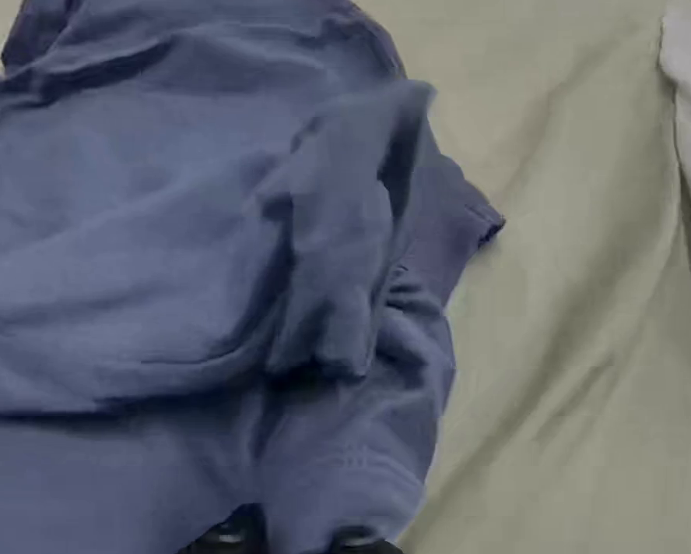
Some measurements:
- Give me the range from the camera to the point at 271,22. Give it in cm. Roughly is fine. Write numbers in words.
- twenty-two centimetres
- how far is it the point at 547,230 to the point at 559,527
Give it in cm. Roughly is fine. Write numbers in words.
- ten centimetres
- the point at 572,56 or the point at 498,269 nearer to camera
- the point at 498,269
